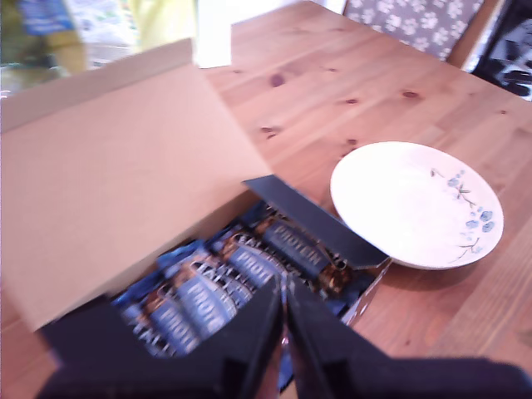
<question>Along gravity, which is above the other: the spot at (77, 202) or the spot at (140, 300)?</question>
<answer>the spot at (77, 202)</answer>
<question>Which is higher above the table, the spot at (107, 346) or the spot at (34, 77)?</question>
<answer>the spot at (107, 346)</answer>
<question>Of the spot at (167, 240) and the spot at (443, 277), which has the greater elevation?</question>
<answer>the spot at (167, 240)</answer>
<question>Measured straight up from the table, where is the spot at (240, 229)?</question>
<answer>5.2 centimeters</answer>
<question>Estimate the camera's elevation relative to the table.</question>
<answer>34.6 centimeters</answer>
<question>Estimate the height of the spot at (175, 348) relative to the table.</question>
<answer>6.1 centimeters</answer>
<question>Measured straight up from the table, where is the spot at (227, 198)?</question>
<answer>8.8 centimeters</answer>
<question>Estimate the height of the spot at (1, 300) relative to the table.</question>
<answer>0.0 centimeters</answer>
